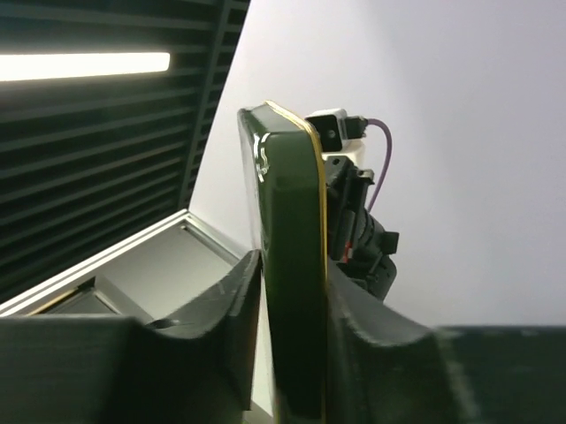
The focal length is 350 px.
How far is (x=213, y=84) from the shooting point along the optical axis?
2.57m

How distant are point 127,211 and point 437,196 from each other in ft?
7.61

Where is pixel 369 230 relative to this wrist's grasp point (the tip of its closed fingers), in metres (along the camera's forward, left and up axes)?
(0.231, -0.088, 0.003)

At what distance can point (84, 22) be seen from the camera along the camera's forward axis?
5.261 feet

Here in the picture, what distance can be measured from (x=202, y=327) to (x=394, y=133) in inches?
26.17

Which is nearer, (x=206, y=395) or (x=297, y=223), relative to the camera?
(x=206, y=395)

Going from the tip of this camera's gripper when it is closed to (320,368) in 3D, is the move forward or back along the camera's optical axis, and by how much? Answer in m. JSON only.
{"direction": "back", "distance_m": 0.038}

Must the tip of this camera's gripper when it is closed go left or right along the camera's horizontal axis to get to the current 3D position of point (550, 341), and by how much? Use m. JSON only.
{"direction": "right", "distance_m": 0.026}

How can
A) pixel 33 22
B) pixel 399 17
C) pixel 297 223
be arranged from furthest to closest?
pixel 33 22
pixel 399 17
pixel 297 223

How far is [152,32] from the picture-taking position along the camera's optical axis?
194.1cm

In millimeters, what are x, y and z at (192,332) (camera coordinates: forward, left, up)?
(66, 19, -22)

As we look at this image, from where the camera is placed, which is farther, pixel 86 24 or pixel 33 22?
pixel 86 24

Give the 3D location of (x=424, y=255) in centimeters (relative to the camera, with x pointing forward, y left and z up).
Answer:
(73.6, -28.4, -8.1)

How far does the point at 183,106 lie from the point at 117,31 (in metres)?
0.71

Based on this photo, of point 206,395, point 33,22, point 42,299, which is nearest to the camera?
point 206,395

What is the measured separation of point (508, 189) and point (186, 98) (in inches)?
90.17

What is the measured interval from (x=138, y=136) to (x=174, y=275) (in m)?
1.01

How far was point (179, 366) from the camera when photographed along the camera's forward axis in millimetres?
48

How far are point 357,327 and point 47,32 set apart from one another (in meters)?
1.97

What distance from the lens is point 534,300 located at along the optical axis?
674 mm

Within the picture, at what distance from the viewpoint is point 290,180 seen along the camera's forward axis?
0.331ft

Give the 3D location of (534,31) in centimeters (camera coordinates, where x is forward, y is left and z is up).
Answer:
(51.4, -36.6, 27.9)

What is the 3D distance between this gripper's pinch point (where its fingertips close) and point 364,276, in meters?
0.28

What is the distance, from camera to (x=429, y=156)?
656 millimetres

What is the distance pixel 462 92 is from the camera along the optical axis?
591 millimetres

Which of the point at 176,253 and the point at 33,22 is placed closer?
the point at 33,22

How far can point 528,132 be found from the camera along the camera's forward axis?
56.8 cm
